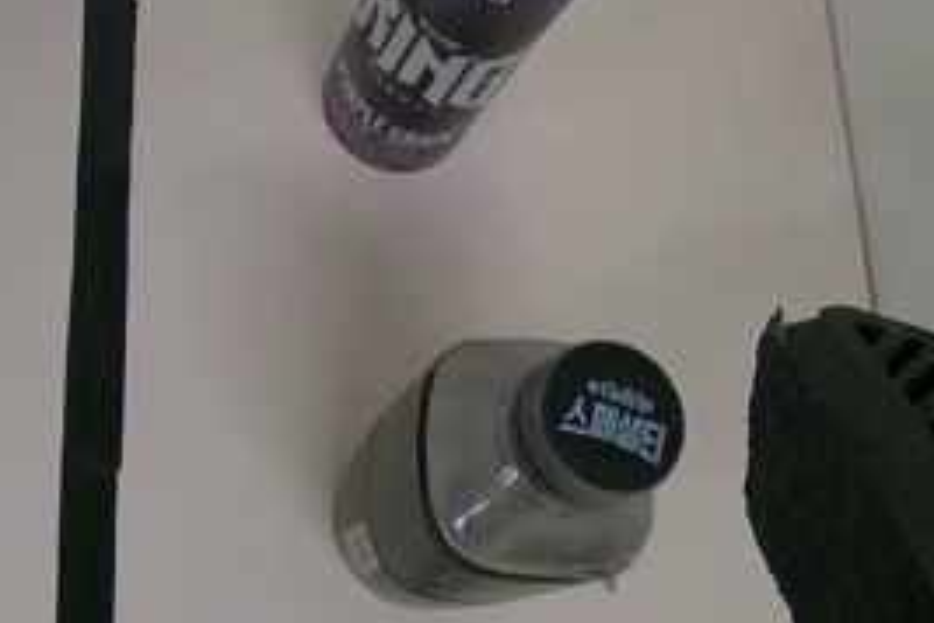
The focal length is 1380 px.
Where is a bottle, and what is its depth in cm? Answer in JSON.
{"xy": [512, 467], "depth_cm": 34.5}
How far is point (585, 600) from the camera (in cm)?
48.9
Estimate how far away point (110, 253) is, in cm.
48.3
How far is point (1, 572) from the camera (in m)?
0.439
